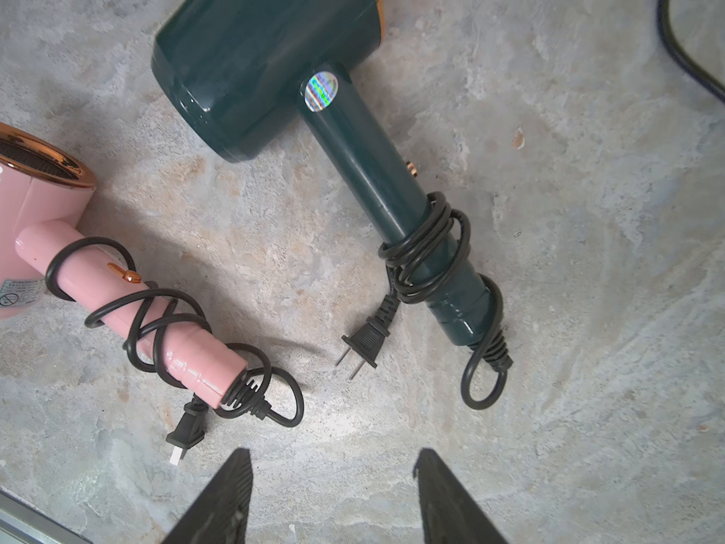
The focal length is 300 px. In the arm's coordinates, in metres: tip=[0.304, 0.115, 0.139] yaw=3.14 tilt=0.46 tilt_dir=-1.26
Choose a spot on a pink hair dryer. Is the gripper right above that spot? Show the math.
Pink hair dryer: at (5, 191)
Where the gripper would land: (358, 368)
Gap right in the picture: about -0.209 m
Gap up in the picture: about 0.103 m
Picture right, in the arm's axes = (cos(yaw), sin(yaw)) = (cos(3.14), sin(3.14)) = (-1.000, 0.002)
Picture up, in the arm's axes = (-sin(yaw), cos(yaw)) = (-0.002, -1.000)
Move = gap right * picture right + gap up * picture up = -0.209 * (-1.000, 0.002) + 0.103 * (-0.002, -1.000) = (0.209, -0.103) m
Target = tip + move = (0.304, 0.115) + (0.209, -0.103) = (0.513, 0.012) m
Length of the move = sqrt(0.209^2 + (-0.103)^2) = 0.233 m
Lined up (within 0.02 m)? 0.233 >= 0.02, so no
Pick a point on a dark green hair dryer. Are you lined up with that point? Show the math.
Dark green hair dryer: at (253, 63)
Where the gripper would land: (358, 368)
Gap right in the picture: about -0.049 m
Gap up in the picture: about 0.154 m
Picture right, in the arm's axes = (cos(yaw), sin(yaw)) = (cos(3.14), sin(3.14)) = (-1.000, 0.002)
Picture up, in the arm's axes = (-sin(yaw), cos(yaw)) = (-0.002, -1.000)
Move = gap right * picture right + gap up * picture up = -0.049 * (-1.000, 0.002) + 0.154 * (-0.002, -1.000) = (0.049, -0.154) m
Target = tip + move = (0.304, 0.115) + (0.049, -0.154) = (0.353, -0.039) m
Length of the move = sqrt(0.049^2 + (-0.154)^2) = 0.162 m
Lined up (within 0.02 m)? 0.162 >= 0.02, so no
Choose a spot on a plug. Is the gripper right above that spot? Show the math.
Plug: at (186, 437)
Where the gripper would land: (358, 368)
Gap right in the picture: about -0.124 m
Gap up in the picture: about -0.053 m
Picture right, in the arm's axes = (cos(yaw), sin(yaw)) = (cos(3.14), sin(3.14)) = (-1.000, 0.002)
Picture up, in the arm's axes = (-sin(yaw), cos(yaw)) = (-0.002, -1.000)
Move = gap right * picture right + gap up * picture up = -0.124 * (-1.000, 0.002) + (-0.053) * (-0.002, -1.000) = (0.124, 0.053) m
Target = tip + move = (0.304, 0.115) + (0.124, 0.053) = (0.428, 0.168) m
Length of the move = sqrt(0.124^2 + 0.053^2) = 0.135 m
Lined up (within 0.02 m)? 0.135 >= 0.02, so no
